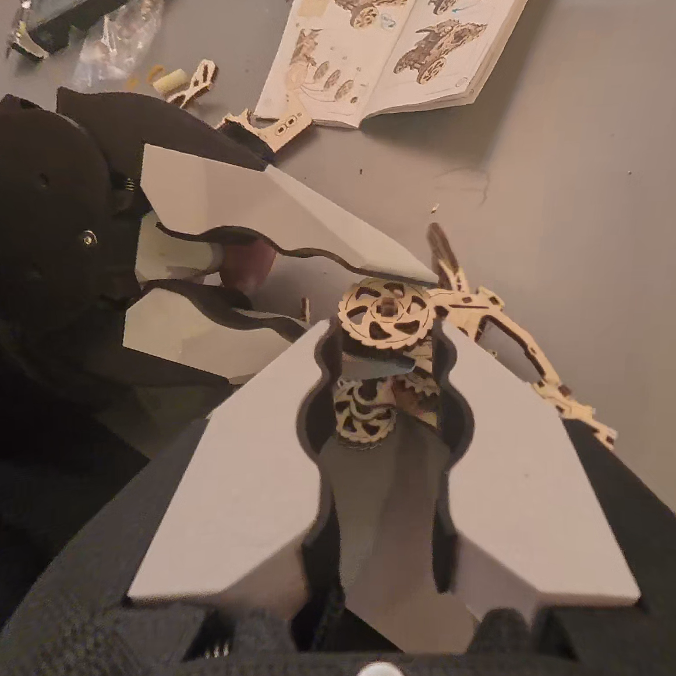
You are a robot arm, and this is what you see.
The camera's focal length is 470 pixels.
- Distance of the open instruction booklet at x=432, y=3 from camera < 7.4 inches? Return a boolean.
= false
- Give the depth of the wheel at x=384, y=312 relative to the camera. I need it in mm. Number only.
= 156
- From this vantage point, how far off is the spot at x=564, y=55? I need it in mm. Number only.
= 259
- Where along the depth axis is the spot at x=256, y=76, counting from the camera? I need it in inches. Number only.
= 14.6
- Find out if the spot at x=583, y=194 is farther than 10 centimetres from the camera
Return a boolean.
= true
